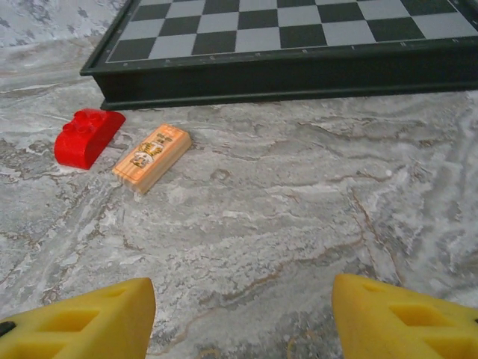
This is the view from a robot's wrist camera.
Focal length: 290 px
If the small wooden block @ column 161, row 149 were pushed directly away from the red block @ column 84, row 138, would it move to the right or left in the image?
right

If the photo were rotated 90 degrees clockwise, would the small wooden block @ column 161, row 149 appear below or above the red block @ column 84, row 138?
below

